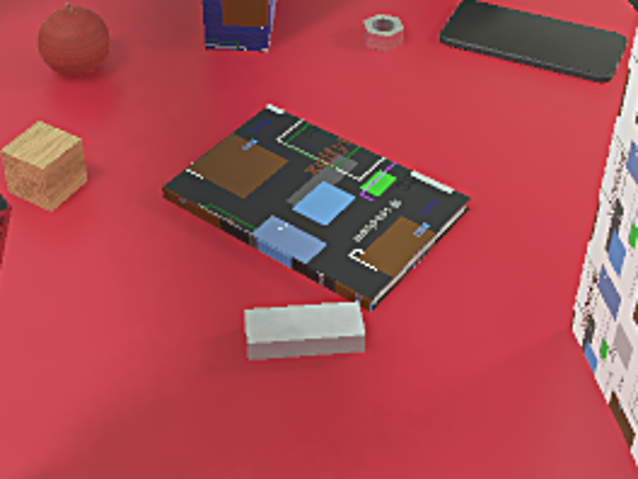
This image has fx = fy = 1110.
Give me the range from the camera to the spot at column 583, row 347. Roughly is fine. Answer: 0.73 meters
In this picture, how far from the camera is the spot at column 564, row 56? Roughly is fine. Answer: 0.96 meters
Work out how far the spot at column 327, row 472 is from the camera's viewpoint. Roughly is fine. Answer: 0.66 meters
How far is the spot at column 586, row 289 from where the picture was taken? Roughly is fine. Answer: 0.71 meters
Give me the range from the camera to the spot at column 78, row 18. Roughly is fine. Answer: 0.91 meters
